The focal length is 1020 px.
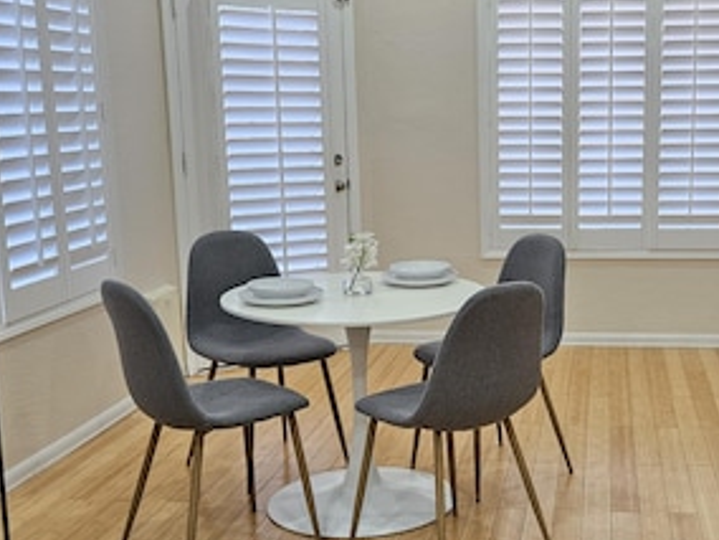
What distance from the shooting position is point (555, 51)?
17.9ft

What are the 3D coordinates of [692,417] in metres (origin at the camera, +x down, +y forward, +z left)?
(0.65, 4.34, -1.47)

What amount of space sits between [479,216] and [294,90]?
1.22 m

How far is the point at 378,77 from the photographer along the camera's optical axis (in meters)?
5.73

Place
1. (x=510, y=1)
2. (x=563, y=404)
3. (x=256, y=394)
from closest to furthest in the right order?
(x=256, y=394), (x=563, y=404), (x=510, y=1)

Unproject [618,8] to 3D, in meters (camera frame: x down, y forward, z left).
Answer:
(-1.39, 5.33, -1.38)

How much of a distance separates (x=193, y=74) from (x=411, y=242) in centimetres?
151

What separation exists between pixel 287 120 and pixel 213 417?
8.58 feet

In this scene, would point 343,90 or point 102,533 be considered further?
point 343,90

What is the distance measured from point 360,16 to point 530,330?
3.25 metres

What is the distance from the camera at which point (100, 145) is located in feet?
14.9

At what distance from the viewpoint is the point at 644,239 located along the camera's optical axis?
5508 mm

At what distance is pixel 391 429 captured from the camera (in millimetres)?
4332

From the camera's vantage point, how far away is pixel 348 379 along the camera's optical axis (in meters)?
5.23

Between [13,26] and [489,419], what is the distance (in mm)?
2264

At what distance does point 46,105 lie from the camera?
4.11 meters

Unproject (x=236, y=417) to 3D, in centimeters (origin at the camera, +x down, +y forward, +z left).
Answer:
(43, 306, 35)

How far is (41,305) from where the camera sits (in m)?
4.08

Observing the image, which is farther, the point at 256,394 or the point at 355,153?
the point at 355,153

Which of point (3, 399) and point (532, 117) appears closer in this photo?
point (3, 399)

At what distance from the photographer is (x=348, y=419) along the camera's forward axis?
4566mm

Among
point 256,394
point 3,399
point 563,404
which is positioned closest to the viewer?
point 256,394

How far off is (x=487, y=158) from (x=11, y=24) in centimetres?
263
